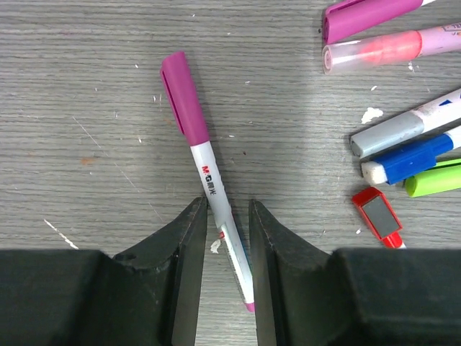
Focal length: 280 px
What distance separates the pink pen at (385, 50) from the camera? Give it in centimetres. Digits only. 12.1
From end to end, how long is the magenta cap at (175, 72)? Give it in centimetres. Digits only. 4.1
Not the pixel distance, the real one: how far is the pink pen at (385, 50) from the magenta cap at (175, 72)? Give it in centimetres. Digits only. 9.2
